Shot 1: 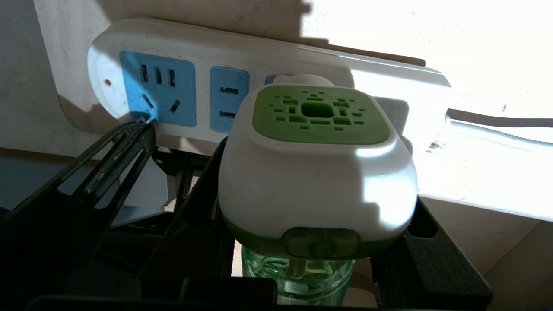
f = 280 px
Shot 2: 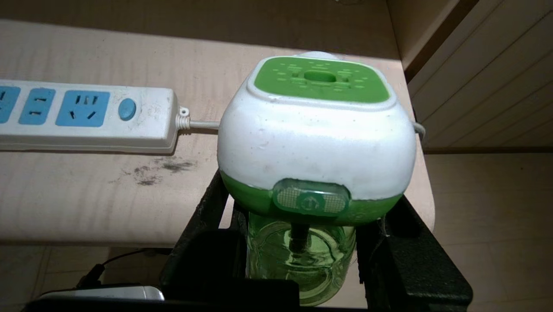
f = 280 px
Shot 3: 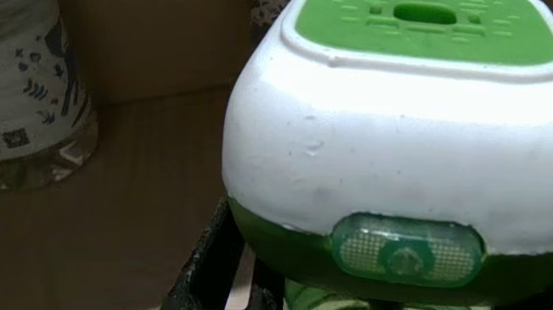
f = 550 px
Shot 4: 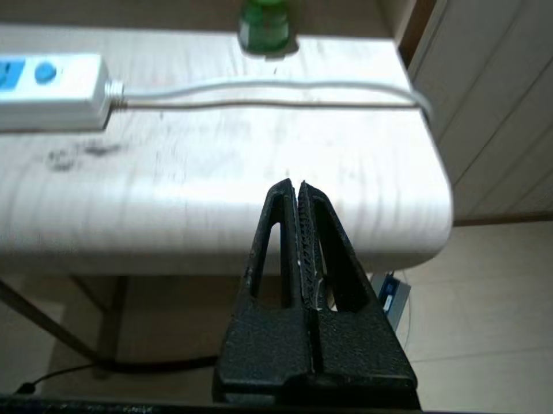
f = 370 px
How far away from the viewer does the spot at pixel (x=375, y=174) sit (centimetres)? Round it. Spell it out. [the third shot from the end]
Seven centimetres.
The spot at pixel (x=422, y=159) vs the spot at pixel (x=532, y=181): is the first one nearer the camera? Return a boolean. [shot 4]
True
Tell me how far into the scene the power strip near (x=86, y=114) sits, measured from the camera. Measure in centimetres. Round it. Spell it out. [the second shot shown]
Twenty-two centimetres.
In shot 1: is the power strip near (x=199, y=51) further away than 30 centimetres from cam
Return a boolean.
False
